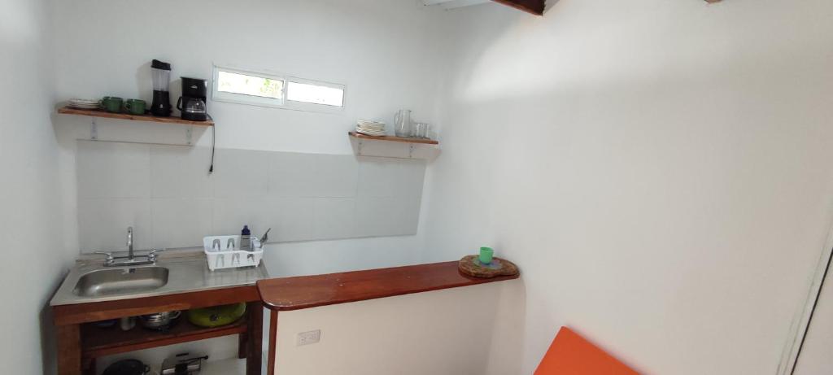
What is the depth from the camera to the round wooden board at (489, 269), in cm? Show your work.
Edges: (457, 265), (520, 271)
True span parallel to the image plane ≈ 35.2 cm
Apparent span = sqrt((520 - 457)^2 + (271 - 265)^2) = 63 px
Focal length ≈ 370 px
Distance from the camera = focal length * true span / apparent span = 370 * 35.2 / 63 = 206.7 cm
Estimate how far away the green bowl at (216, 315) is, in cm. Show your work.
Edges: (187, 318), (245, 310)
True span parallel to the image plane ≈ 33.9 cm
Apparent span = sqrt((245 - 187)^2 + (318 - 310)^2) = 59 px
Distance from the camera = focal length * true span / apparent span = 370 * 33.9 / 59 = 212.6 cm
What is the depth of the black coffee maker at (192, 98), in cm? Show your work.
Edges: (191, 77), (191, 120)
True span parallel to the image plane ≈ 24.5 cm
Apparent span = 120 - 77 = 43 px
Distance from the camera = focal length * true span / apparent span = 370 * 24.5 / 43 = 210.8 cm
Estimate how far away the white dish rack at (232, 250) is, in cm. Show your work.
Edges: (204, 254), (264, 248)
True span parallel to the image plane ≈ 36.6 cm
Apparent span = sqrt((264 - 204)^2 + (254 - 248)^2) = 60 px
Distance from the camera = focal length * true span / apparent span = 370 * 36.6 / 60 = 225.7 cm
